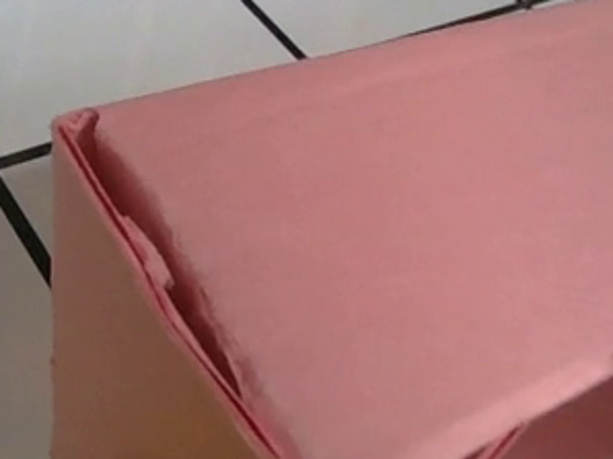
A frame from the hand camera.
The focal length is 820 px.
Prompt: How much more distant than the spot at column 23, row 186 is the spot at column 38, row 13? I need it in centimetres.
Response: approx. 4.1 cm

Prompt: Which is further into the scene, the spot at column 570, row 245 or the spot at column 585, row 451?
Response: the spot at column 585, row 451

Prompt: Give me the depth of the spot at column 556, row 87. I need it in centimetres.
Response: approx. 8.9 cm

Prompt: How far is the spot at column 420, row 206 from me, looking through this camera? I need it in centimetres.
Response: approx. 7.3 cm

